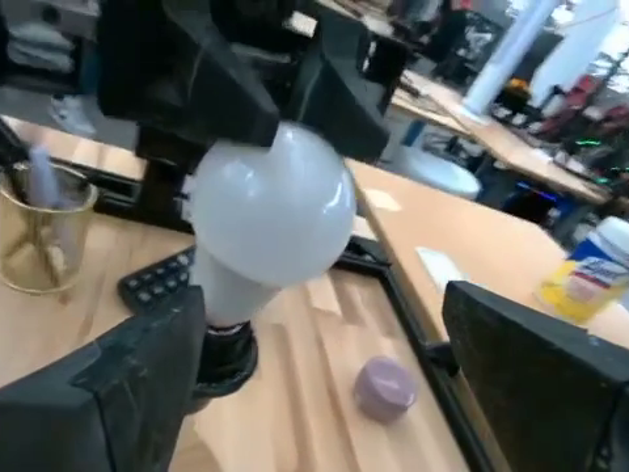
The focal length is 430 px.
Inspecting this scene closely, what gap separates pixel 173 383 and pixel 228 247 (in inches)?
2.20

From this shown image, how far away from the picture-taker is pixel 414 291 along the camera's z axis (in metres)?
0.724

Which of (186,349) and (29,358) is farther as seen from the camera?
(29,358)

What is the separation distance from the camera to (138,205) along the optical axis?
1.740 ft

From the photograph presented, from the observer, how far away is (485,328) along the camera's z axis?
90mm

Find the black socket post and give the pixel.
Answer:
[222,353]

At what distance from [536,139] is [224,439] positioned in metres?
3.407

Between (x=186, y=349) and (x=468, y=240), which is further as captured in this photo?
(x=468, y=240)

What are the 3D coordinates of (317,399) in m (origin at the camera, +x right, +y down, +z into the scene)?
(0.003, 0.171, 0.448)

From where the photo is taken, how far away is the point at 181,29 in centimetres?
12.9

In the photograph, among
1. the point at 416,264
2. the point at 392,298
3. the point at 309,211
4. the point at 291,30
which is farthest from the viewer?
the point at 416,264

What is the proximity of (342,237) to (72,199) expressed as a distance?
1.073 ft

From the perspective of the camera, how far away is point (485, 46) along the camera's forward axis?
4256 millimetres

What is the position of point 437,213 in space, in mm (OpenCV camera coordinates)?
(299, -57, 1074)

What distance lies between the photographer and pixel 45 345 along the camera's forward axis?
353 mm

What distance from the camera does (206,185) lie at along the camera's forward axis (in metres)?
0.131

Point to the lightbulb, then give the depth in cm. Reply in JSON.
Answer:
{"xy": [271, 209], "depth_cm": 12.8}

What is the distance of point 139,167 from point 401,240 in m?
0.505

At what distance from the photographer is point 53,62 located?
14.9 centimetres
